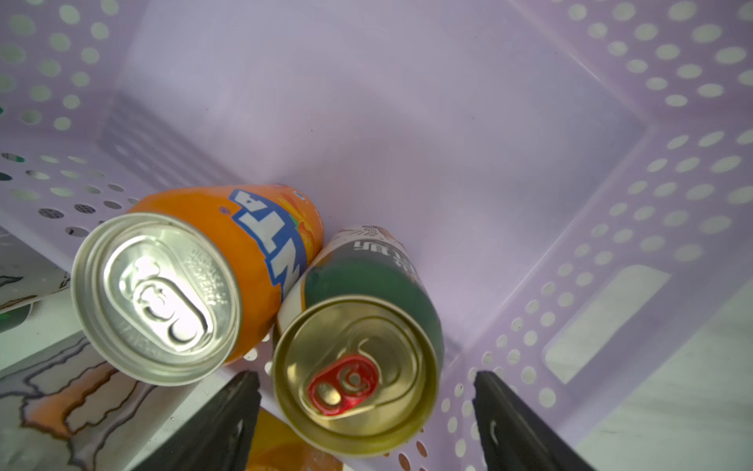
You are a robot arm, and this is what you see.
the orange can at pixel (x=186, y=270) depth value (inches) ... 3
the orange can at pixel (x=186, y=270) alignment move from the gripper's centerline (inches; count left and up as positive) ... (2, 2)
